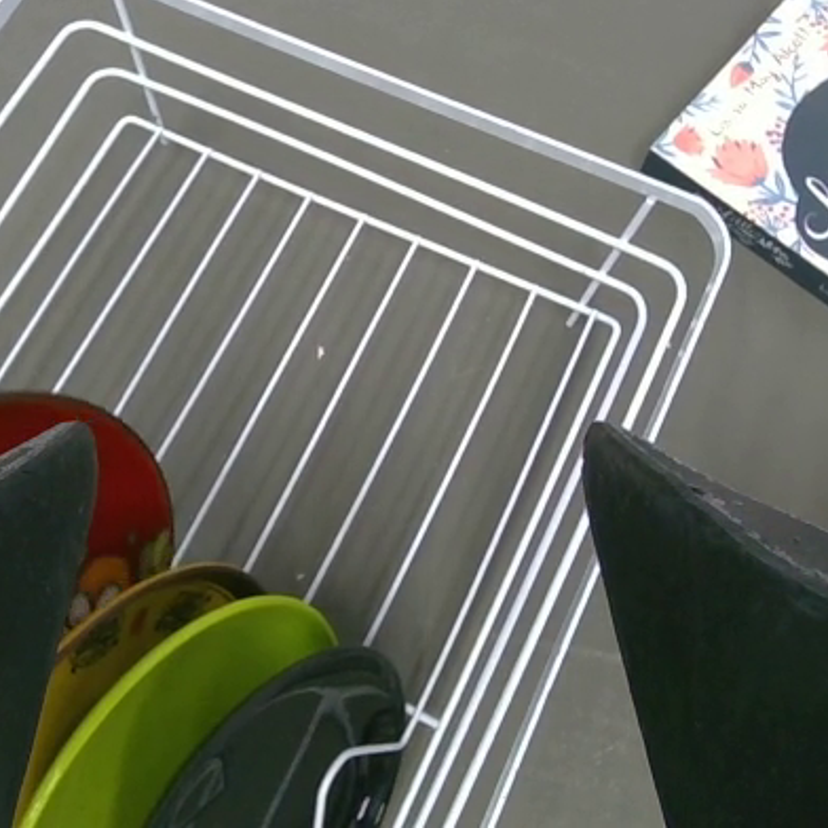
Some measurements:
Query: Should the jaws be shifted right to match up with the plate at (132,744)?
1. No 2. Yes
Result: 1
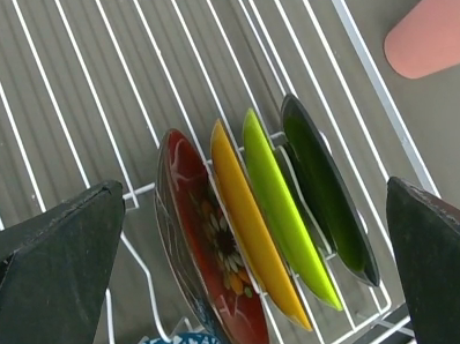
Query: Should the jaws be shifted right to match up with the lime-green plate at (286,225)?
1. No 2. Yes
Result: 2
